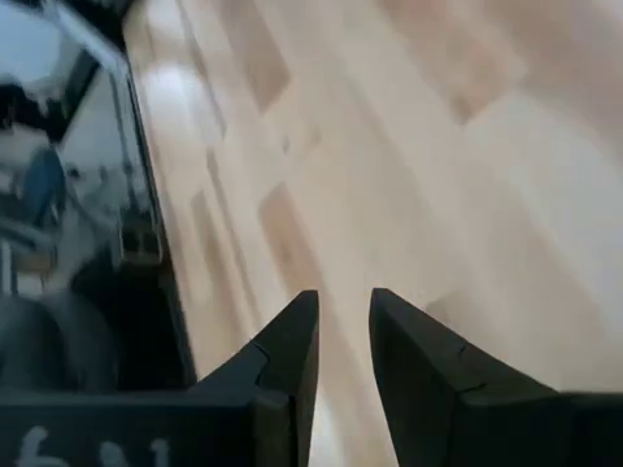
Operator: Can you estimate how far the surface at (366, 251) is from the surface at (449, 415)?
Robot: ~22.3 cm
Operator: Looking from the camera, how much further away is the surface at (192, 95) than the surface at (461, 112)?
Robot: ~23.2 cm
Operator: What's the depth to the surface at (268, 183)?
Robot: ~36.6 cm
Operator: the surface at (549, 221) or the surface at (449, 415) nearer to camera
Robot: The surface at (449, 415)
